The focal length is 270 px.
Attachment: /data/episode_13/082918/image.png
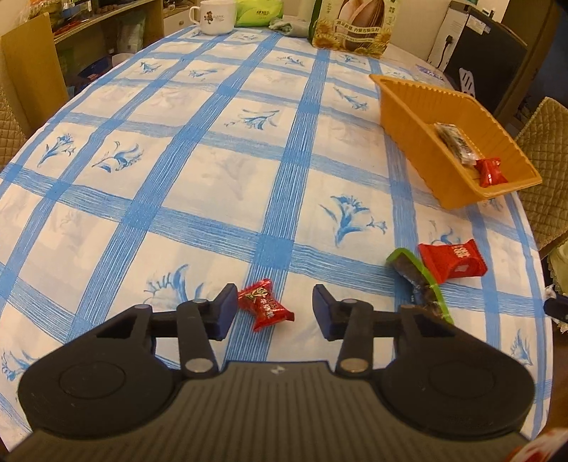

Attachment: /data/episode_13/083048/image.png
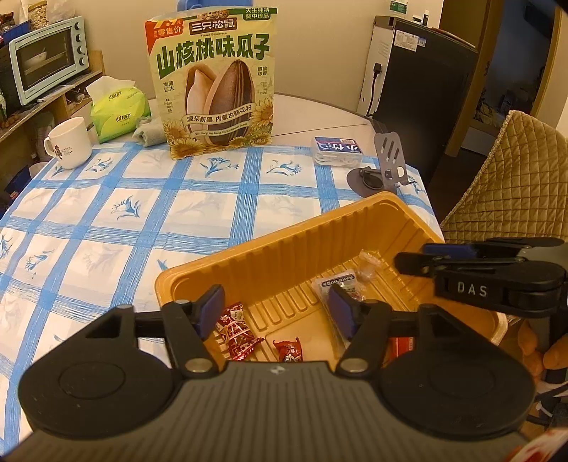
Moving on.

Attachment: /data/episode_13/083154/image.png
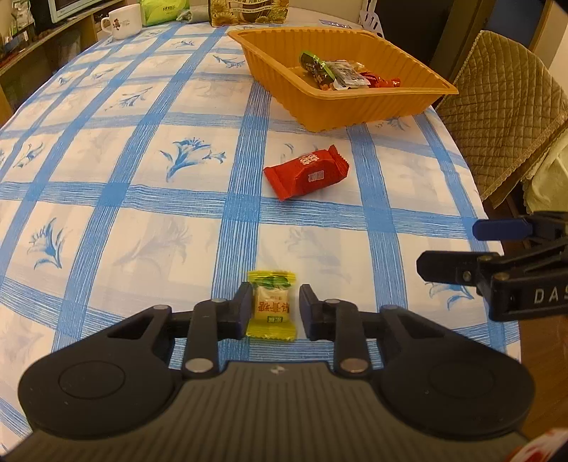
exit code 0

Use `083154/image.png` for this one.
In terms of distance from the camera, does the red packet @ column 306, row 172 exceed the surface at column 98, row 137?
no

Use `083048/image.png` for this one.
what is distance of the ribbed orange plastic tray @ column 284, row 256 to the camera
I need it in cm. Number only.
25.1

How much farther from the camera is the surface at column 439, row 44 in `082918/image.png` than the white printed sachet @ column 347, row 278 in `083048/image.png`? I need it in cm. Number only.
53.3

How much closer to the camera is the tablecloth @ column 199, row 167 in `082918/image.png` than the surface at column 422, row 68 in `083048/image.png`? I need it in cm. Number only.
36.3

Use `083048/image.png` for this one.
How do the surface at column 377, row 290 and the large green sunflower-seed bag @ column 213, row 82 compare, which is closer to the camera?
surface at column 377, row 290

